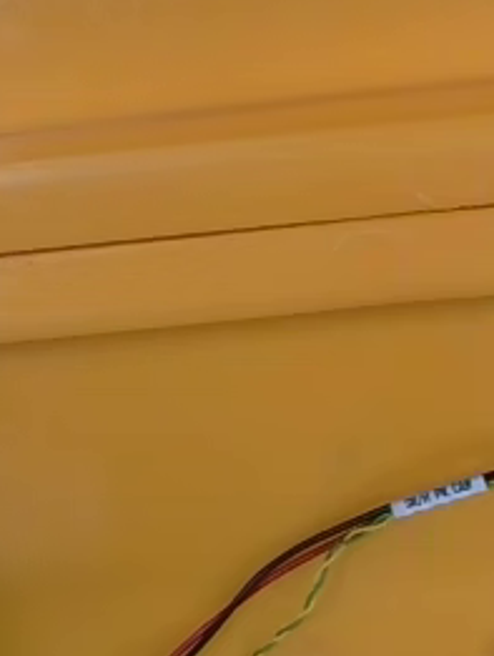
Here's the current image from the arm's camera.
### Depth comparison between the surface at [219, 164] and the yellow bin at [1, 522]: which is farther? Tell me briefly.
I think the yellow bin at [1, 522].

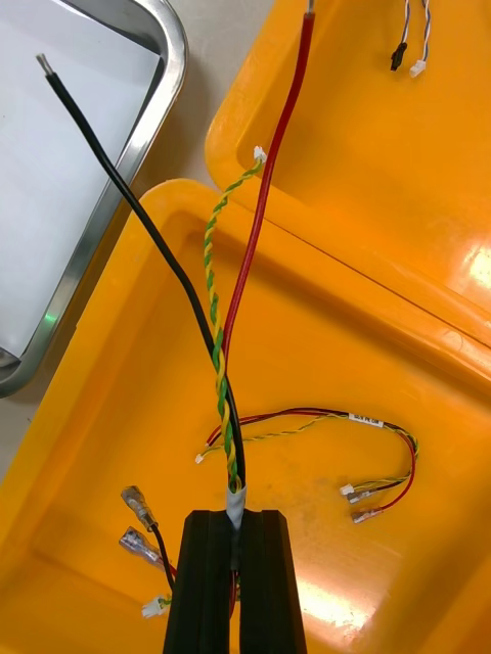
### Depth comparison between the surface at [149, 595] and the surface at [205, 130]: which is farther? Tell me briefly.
I think the surface at [149, 595].

